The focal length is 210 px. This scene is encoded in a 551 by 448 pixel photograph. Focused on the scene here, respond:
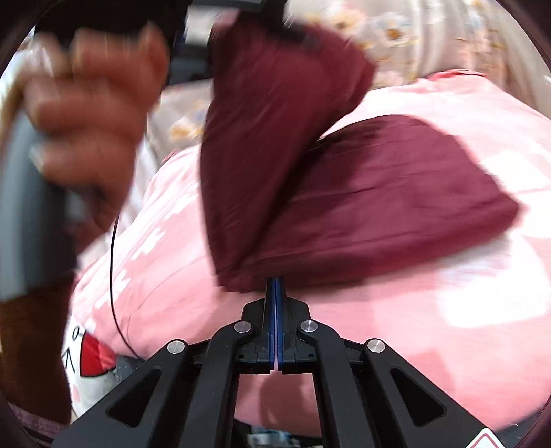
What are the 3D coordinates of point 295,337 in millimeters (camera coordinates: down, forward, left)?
(40, 73, -7)

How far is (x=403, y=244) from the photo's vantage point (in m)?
0.12

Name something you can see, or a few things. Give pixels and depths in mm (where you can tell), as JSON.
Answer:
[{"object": "thin black cable", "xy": [111, 268]}, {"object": "jacket", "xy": [395, 192], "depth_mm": 142}, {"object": "pink blanket", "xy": [447, 310], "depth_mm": 98}]

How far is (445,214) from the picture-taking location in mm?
116

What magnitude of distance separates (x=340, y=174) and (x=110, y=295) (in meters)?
0.47

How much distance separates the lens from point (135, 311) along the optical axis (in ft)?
0.83

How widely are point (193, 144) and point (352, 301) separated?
103.9 centimetres

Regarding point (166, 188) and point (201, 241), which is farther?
point (166, 188)

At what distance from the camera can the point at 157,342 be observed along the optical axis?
191mm

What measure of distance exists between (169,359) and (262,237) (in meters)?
0.11

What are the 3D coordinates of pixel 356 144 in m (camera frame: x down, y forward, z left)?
(-0.087, 0.190, -0.080)

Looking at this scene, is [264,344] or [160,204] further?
[160,204]

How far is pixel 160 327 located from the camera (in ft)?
0.68

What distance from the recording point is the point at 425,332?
0.320 feet

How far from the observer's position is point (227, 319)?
0.18 m

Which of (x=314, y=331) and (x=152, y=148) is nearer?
(x=314, y=331)

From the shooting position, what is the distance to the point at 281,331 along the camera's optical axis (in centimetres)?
7.6

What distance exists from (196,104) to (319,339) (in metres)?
1.00
